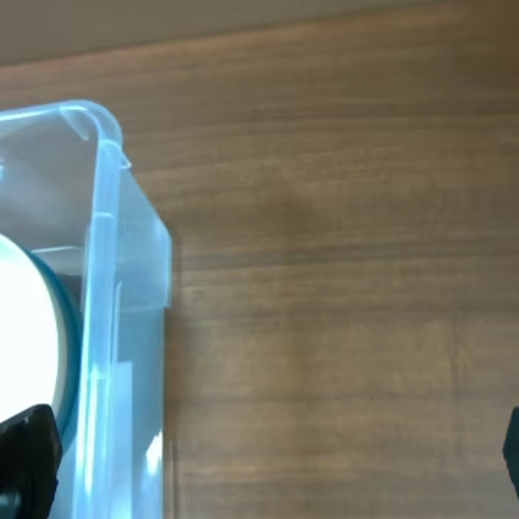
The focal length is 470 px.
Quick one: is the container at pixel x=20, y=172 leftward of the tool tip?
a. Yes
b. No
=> a.
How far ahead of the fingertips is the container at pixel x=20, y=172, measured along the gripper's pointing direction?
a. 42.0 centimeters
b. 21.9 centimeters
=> b.
